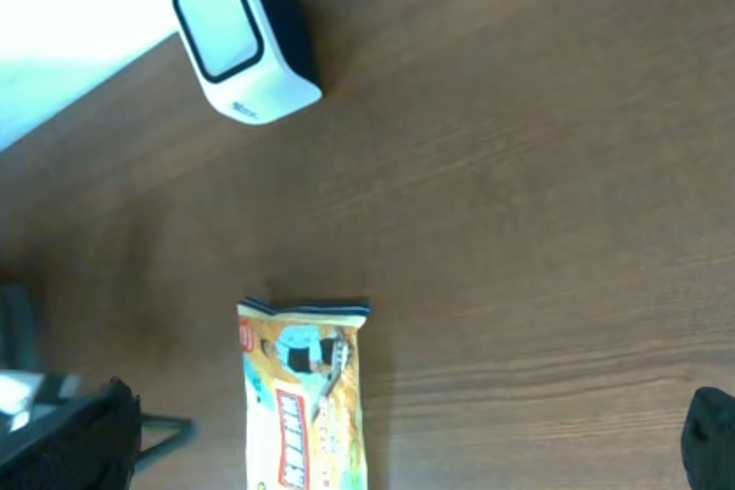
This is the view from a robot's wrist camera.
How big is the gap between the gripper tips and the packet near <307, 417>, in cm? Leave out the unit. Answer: 39.4
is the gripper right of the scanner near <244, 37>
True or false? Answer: true
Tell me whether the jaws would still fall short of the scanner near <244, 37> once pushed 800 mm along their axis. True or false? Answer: false
